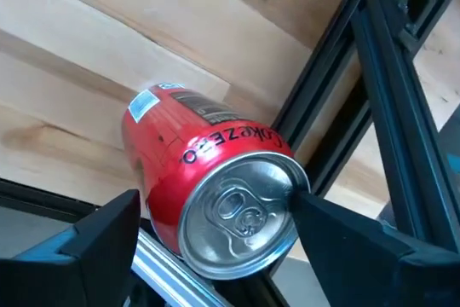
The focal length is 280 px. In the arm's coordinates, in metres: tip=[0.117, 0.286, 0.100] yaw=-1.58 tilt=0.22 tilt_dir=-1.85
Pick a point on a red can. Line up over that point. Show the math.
Red can: pixel (200, 188)
Spot straight below the gripper: (223, 201)
Gap right in the image ≈ -0.012 m
Gap up in the image ≈ 0.014 m
Image right, in the arm's axes = (cos(yaw), sin(yaw)) = (cos(-1.58), sin(-1.58)) = (-0.009, -1.000)
Image up, in the arm's axes = (-sin(yaw), cos(yaw)) = (1.000, -0.009)
Move = gap right × image right + gap up × image up = -0.012 × (-0.009, -1.000) + 0.014 × (1.000, -0.009) = (0.014, 0.012) m
Target = tip + move = (0.117, 0.286) + (0.014, 0.012) = (0.131, 0.298) m
Length of the move = √(0.014² + 0.012²) = 0.018 m
Lined up to begin with (within 0.02 m)? 0.018 < 0.02, so yes
